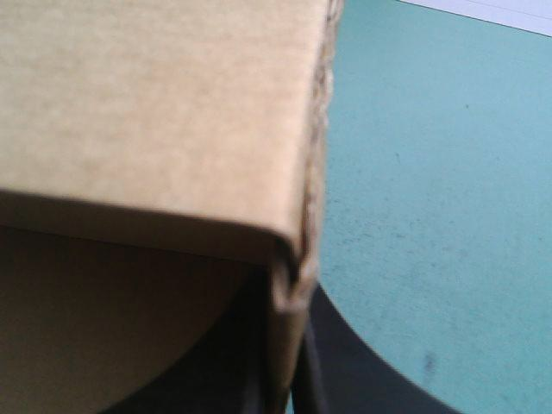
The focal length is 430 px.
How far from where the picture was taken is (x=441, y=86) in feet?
1.236

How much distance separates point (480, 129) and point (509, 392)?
201 mm

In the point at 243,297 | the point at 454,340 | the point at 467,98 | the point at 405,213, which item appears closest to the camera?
the point at 243,297

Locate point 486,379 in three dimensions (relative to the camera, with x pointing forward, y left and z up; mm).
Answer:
(231, -113, -103)

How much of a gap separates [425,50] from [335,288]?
0.873ft

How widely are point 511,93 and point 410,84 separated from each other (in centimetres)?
9.0

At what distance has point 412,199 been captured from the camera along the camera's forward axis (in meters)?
0.300

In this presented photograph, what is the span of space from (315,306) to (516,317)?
212 millimetres

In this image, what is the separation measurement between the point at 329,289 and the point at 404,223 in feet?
0.240

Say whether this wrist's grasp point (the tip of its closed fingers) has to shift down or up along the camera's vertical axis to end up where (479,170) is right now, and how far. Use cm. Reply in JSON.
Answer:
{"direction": "up", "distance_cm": 4.5}

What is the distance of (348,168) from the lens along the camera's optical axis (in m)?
0.312

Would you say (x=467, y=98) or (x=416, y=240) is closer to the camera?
(x=416, y=240)

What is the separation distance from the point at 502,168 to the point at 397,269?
130 millimetres

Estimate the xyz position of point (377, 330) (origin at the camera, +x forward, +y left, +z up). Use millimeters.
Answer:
(242, -58, -81)

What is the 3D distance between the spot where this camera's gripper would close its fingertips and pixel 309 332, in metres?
0.038

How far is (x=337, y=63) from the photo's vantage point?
0.385m

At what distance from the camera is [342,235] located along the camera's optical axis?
27.8cm

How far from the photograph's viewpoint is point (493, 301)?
258 millimetres

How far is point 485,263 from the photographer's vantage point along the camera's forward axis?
0.898ft

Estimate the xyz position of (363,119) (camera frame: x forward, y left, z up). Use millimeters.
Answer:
(344, -72, 54)

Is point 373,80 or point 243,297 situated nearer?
point 243,297

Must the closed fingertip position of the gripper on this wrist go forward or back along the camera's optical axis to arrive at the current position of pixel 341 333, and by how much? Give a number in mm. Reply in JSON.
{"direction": "back", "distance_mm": 37}

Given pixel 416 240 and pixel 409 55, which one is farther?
pixel 409 55

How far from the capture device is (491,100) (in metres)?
0.371

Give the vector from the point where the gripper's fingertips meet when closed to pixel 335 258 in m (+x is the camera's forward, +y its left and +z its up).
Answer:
(0.145, -0.036, -0.013)

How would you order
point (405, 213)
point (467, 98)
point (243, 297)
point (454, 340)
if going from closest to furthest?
point (243, 297) → point (454, 340) → point (405, 213) → point (467, 98)

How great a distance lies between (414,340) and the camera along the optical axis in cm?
24.0
